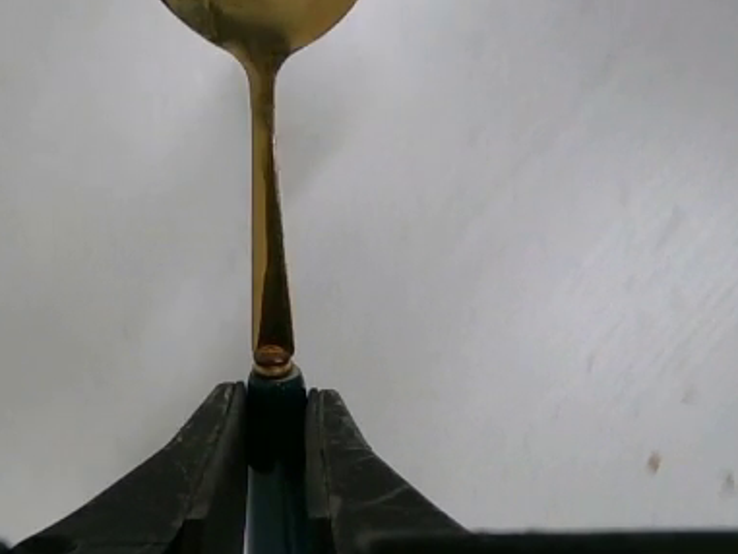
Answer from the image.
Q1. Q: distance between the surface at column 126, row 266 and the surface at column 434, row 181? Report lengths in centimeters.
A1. 9.5 cm

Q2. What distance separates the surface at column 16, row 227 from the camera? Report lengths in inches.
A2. 8.5 in

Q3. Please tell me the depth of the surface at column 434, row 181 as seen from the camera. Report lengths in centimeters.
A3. 22.7 cm

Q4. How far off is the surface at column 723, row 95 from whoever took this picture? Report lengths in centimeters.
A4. 23.2 cm

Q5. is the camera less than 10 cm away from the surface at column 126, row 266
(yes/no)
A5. no

